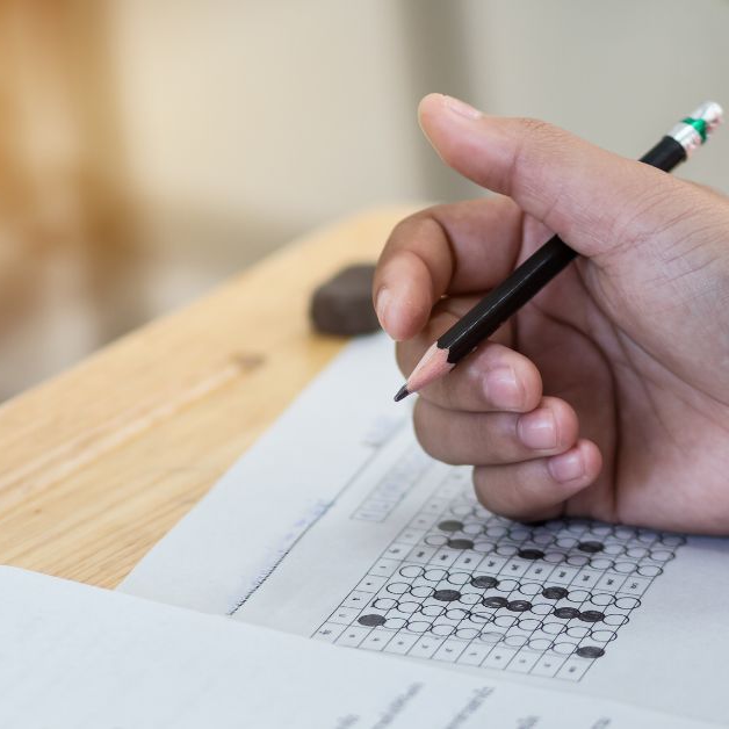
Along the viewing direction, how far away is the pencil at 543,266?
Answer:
48.6 cm
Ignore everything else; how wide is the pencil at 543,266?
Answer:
0.7 cm
